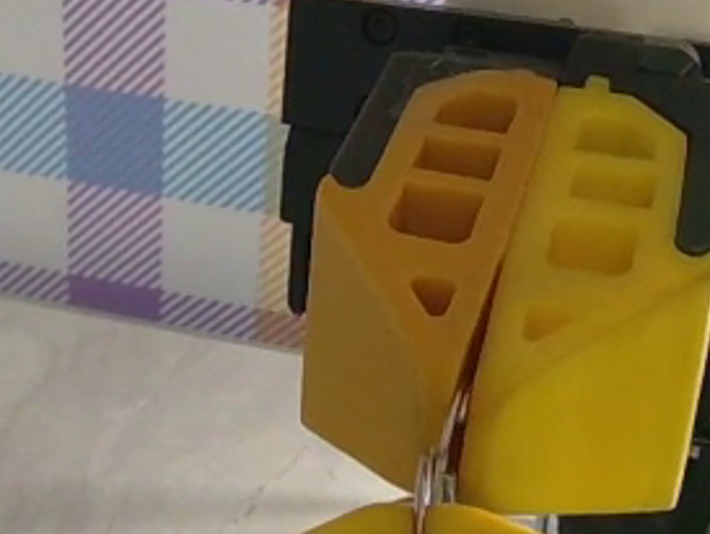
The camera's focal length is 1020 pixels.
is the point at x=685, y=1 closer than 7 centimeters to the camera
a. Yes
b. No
b. No
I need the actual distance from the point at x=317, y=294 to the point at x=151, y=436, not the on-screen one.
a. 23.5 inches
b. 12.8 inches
a. 23.5 inches
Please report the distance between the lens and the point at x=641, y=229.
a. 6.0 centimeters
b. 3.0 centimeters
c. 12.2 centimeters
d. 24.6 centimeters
c. 12.2 centimeters
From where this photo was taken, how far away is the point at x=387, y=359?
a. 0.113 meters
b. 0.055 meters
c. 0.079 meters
a. 0.113 meters
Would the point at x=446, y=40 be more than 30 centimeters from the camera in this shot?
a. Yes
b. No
b. No
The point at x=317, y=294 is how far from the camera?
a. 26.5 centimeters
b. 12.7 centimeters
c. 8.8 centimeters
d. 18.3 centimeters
b. 12.7 centimeters
